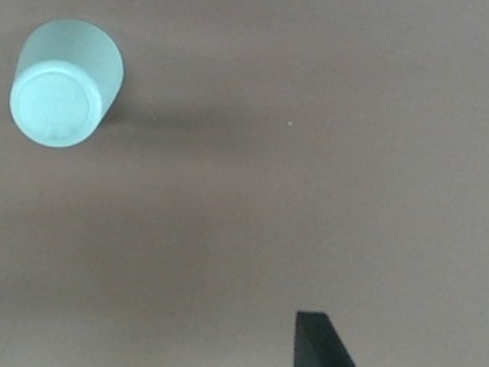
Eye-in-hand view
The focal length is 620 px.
### What's the minimum gripper opening that fits around the blue cup near 69,68? Round it.
6 centimetres

